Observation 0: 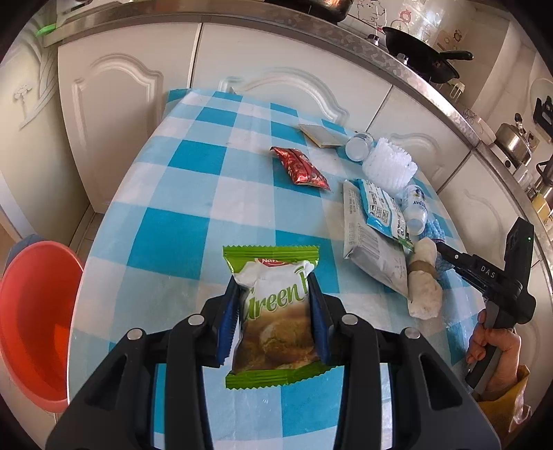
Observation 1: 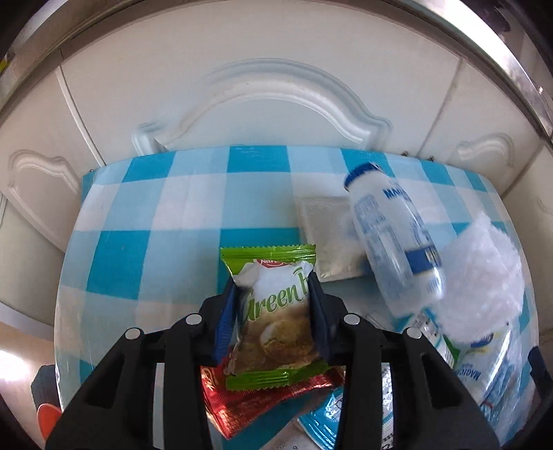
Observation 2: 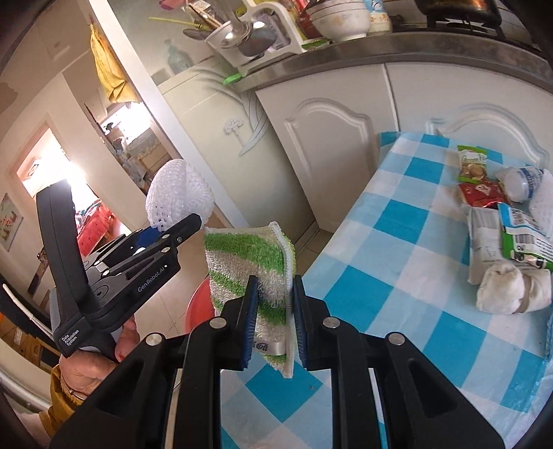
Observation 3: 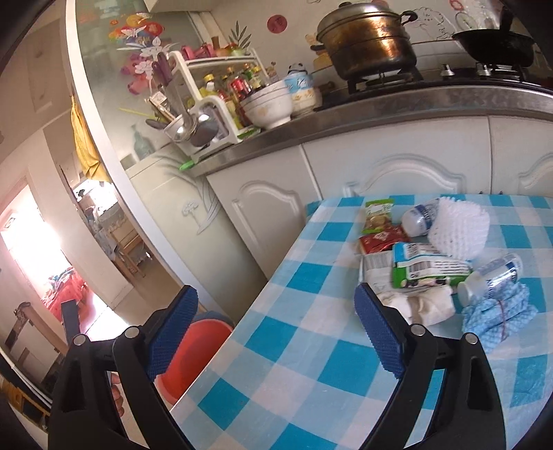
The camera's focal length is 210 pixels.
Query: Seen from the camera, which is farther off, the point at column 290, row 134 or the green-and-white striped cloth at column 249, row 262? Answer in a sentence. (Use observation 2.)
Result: I'd go with the point at column 290, row 134.
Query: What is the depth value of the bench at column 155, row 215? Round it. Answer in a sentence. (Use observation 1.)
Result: I'd estimate 15 centimeters.
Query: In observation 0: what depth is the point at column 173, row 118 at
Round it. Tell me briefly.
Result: Roughly 25 centimeters.
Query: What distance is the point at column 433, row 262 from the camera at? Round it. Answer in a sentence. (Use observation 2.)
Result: It's roughly 17 centimeters from the lens.
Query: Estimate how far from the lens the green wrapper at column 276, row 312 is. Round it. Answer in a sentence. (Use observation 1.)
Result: The depth is 10 centimeters.
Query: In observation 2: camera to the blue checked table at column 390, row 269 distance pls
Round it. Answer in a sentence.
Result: The depth is 19 centimeters.
